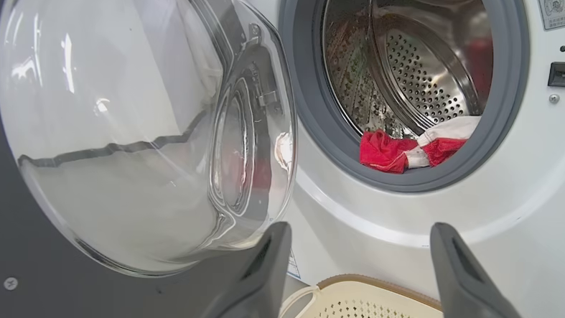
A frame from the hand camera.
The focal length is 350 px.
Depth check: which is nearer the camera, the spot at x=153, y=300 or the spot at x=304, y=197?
the spot at x=153, y=300
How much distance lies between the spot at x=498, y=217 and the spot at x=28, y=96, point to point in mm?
431 mm
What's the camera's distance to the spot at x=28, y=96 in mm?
227 mm
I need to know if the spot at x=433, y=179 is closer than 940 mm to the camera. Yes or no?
yes
